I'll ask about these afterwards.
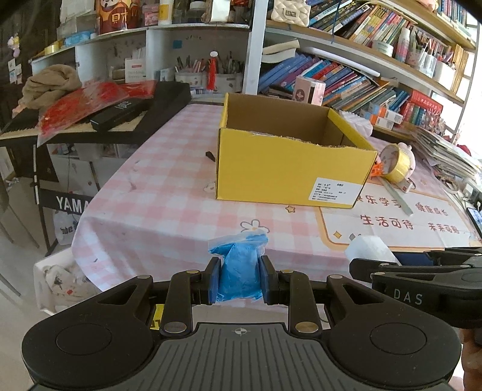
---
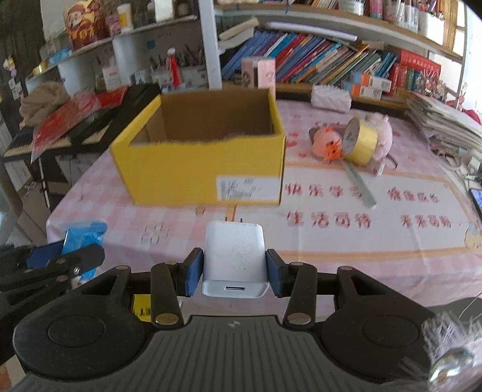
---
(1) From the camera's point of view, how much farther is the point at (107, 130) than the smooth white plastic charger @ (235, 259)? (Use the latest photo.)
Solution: 446 mm
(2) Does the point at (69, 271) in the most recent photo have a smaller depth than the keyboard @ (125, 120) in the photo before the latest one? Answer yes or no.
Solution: Yes
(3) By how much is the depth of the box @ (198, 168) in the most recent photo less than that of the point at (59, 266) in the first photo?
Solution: 577 mm
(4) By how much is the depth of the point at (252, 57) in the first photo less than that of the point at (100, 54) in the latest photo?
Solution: 273 mm
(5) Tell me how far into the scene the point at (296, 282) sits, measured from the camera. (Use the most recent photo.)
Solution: 78 mm
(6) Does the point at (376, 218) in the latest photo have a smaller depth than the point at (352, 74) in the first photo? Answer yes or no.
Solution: Yes
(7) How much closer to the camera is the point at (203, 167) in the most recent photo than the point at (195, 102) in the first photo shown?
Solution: 464 mm
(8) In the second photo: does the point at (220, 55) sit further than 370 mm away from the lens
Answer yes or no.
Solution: Yes
